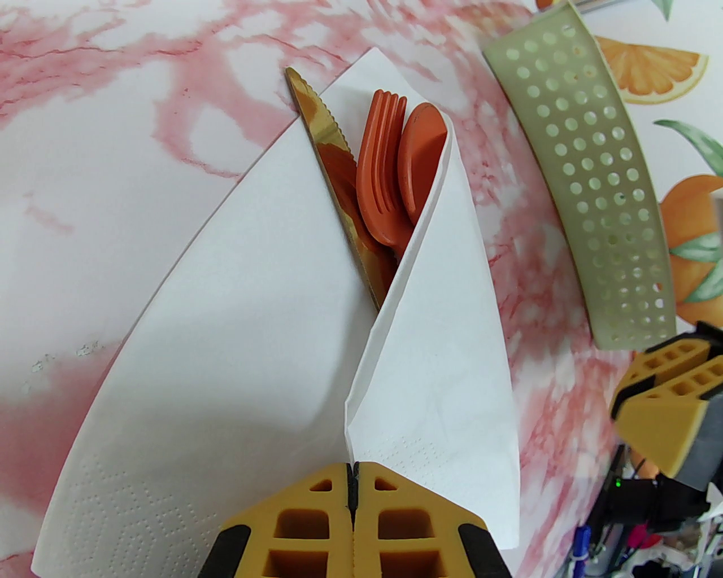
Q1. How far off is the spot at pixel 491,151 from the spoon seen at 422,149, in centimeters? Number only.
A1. 9.7

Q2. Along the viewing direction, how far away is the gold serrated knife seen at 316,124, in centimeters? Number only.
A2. 10.6

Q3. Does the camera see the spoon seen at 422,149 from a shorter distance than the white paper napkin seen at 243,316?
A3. no

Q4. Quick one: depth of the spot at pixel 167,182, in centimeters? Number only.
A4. 7.7

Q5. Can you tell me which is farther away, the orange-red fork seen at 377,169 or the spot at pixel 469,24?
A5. spot at pixel 469,24

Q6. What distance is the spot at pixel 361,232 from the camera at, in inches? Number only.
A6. 4.3

